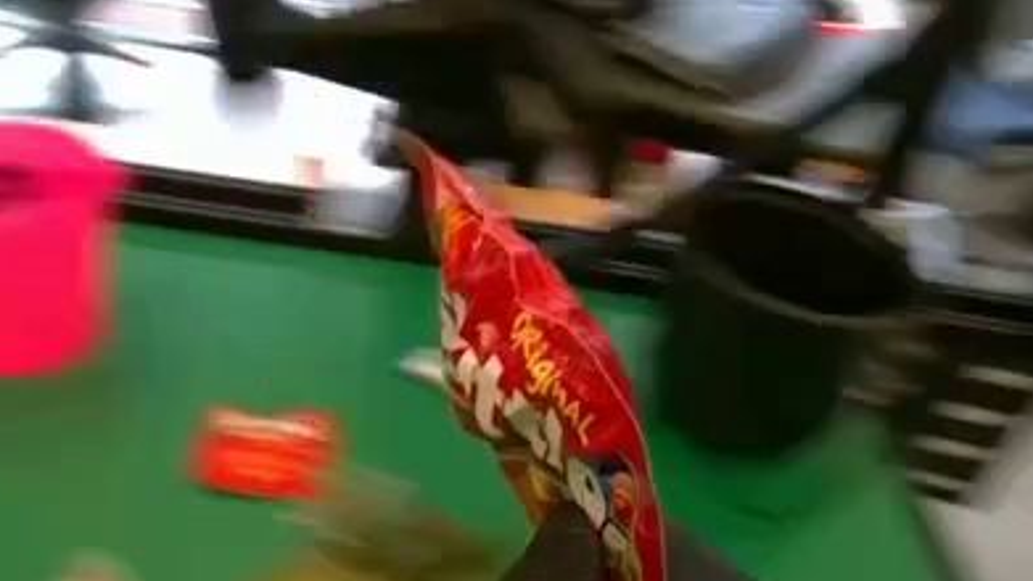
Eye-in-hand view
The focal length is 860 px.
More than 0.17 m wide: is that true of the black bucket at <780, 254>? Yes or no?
No.

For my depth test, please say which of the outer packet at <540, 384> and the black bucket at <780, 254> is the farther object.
The black bucket.

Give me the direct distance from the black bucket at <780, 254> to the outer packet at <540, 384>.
0.580 m.

